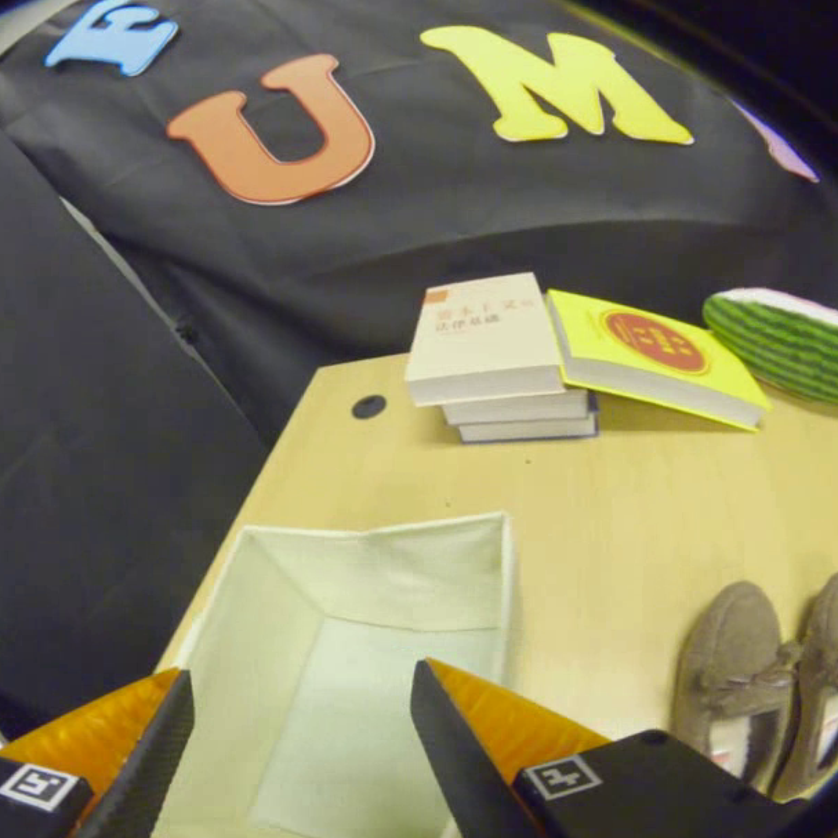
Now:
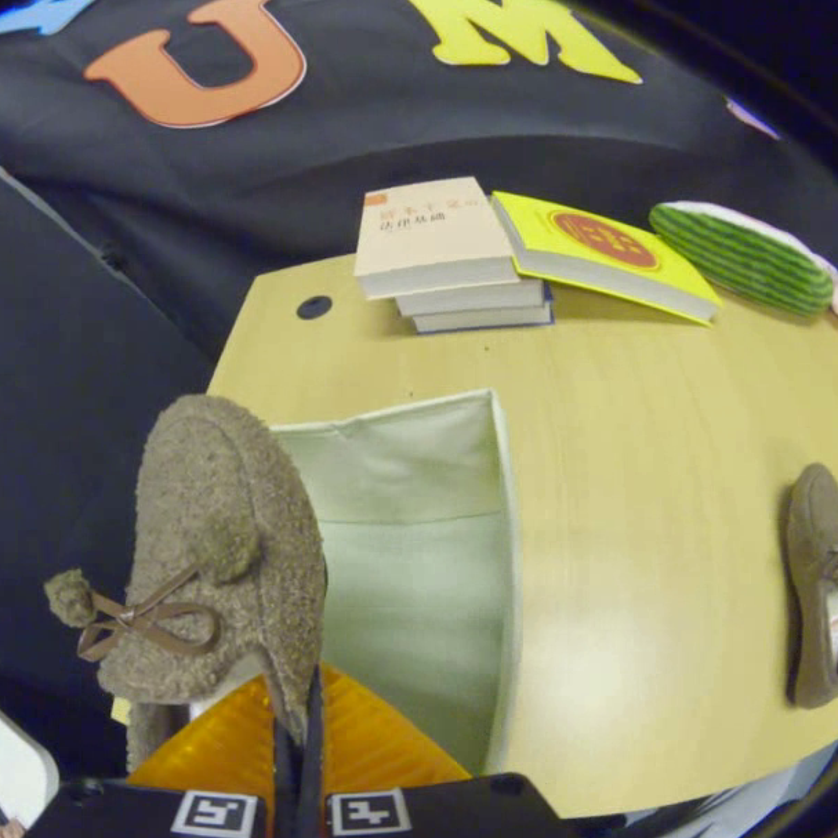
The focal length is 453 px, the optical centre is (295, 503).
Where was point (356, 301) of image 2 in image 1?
[407, 405]
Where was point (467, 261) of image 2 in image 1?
[515, 370]
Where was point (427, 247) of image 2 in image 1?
[478, 353]
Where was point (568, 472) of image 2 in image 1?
[588, 591]
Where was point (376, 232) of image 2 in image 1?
[432, 333]
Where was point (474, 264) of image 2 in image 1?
[522, 373]
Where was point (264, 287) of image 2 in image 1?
[323, 382]
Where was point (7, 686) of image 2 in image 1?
[14, 715]
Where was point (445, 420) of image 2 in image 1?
[462, 538]
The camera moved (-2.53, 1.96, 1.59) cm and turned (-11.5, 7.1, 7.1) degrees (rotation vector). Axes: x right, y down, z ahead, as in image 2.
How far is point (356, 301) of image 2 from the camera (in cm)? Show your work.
In image 1: (407, 405)
Lens distortion: too large to triangulate
Depth by eye ~ 57.9 cm
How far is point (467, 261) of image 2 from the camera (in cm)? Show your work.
In image 1: (515, 370)
Lens distortion: too large to triangulate
Depth by eye ~ 36.4 cm
